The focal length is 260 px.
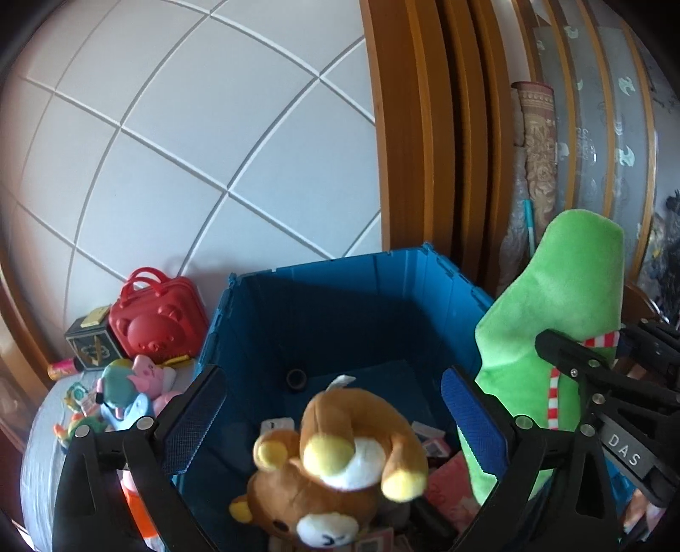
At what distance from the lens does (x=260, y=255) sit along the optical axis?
0.774 meters

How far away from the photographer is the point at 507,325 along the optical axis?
0.131 m

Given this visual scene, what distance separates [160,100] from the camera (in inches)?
18.13

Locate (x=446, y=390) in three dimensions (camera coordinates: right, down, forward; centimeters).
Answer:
(5.0, 4.6, 10.5)

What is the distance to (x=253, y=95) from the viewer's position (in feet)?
1.782

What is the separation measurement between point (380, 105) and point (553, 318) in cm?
66.6

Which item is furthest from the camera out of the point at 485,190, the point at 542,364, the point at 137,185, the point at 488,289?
the point at 488,289

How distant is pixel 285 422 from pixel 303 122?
2.346 feet

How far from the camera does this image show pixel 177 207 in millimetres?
630

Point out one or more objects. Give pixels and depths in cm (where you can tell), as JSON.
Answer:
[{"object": "dark box", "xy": [92, 344]}, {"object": "blue container", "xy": [340, 306], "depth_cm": 54.9}, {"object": "red bear case", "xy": [157, 319], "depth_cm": 59.0}, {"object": "brown bear plush", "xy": [336, 467]}]

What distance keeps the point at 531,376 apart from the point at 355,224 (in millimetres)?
737

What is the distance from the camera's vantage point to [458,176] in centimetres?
68.1

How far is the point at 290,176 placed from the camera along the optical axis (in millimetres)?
685

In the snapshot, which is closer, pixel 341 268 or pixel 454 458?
pixel 454 458

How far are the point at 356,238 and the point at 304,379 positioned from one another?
0.470 metres

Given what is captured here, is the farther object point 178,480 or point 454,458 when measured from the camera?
point 454,458

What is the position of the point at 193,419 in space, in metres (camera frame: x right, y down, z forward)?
(-0.050, 0.046, 0.075)

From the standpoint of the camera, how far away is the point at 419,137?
0.611 m
